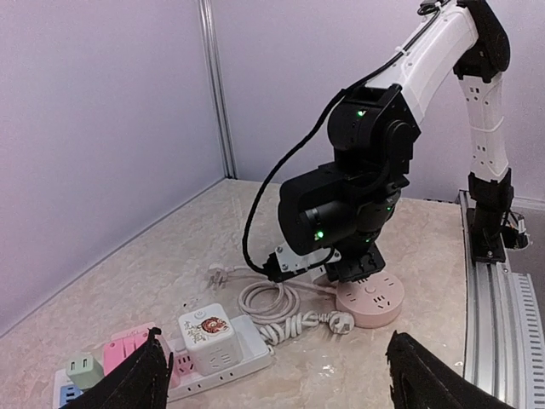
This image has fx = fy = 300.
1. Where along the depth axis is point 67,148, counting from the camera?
about 529 mm
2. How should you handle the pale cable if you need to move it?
Grip it gently and avoid snagging the coils.
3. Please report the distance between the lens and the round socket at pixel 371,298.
about 391 mm
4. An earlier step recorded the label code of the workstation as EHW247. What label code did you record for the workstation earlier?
EHW247
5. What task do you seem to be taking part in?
Handling plugs and sockets on a table.
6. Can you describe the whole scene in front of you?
A black and white robot arm reaches down over a beige tabletop toward a round pink object with a pale cable lying beside it. At the lower left is a white strip holding a white cube and pink, green and blue pieces. Plain pale walls stand behind the table, and dark gripper fingers show at the bottom edge.
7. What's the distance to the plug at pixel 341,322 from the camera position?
about 379 mm
